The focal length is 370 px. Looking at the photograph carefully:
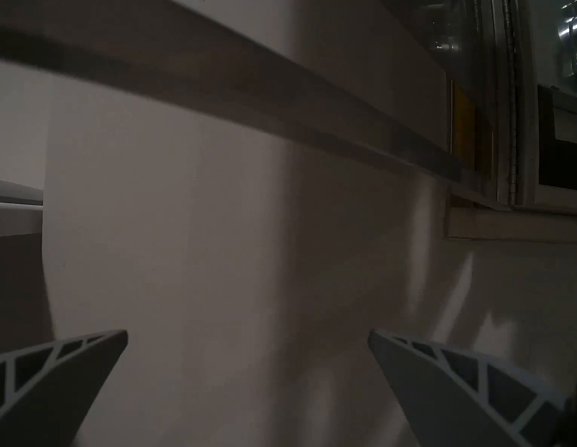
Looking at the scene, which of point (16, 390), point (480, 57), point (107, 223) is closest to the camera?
point (16, 390)

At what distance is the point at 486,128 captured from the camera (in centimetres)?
25.3

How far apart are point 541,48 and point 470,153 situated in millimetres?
105

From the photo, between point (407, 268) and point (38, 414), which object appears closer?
point (38, 414)

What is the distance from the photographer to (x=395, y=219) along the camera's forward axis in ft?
0.900

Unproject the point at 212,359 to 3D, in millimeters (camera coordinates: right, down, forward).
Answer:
(-50, 93, 240)

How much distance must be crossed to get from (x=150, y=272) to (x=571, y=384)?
39.9cm

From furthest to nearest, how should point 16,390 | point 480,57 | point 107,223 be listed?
1. point 480,57
2. point 107,223
3. point 16,390

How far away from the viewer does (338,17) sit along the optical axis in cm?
26.2

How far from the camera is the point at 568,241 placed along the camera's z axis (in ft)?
1.050

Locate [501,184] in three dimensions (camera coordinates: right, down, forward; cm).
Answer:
(14.4, -2.6, 24.9)

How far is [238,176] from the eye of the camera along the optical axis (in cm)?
24.4

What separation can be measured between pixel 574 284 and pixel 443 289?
151mm

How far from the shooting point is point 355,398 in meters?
0.266

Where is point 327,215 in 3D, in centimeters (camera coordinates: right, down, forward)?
(2.9, -0.5, 26.1)

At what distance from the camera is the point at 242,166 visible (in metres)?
0.245

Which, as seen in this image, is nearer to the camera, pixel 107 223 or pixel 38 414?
pixel 38 414

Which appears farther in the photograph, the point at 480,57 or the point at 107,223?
the point at 480,57

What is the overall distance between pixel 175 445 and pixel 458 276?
0.244 metres

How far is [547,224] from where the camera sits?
0.994 ft

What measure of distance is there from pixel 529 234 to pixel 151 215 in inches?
11.60

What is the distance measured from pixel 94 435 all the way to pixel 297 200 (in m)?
0.214

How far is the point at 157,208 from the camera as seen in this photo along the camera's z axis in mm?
231
